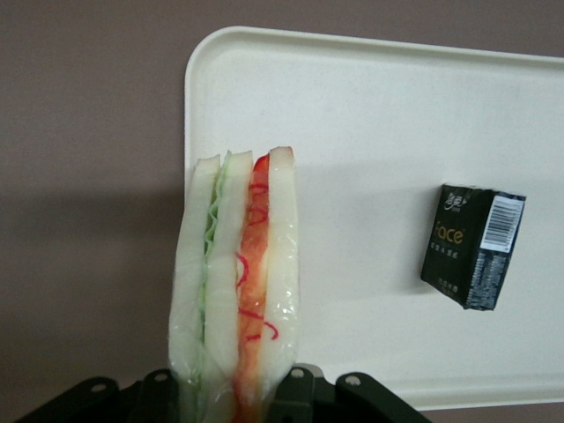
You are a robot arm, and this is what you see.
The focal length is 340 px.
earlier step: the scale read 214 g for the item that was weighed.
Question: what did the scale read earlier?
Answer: 214 g

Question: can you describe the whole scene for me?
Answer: a white tray with rounded corners sits on a brownish surface. a sandwich with green and red fillings is at the black gripper jaws near the bottom edge, partly over the tray. a small dark box with a white barcode label is on the right side of the tray.

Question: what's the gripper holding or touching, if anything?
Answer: it looks to be holding a sandwich between its jaws.

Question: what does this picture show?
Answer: it shows a sandwich at a black gripper's jaws, with a white tray and a small dark box with a barcode on it.

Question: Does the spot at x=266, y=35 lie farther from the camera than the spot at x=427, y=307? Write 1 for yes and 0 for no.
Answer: 0

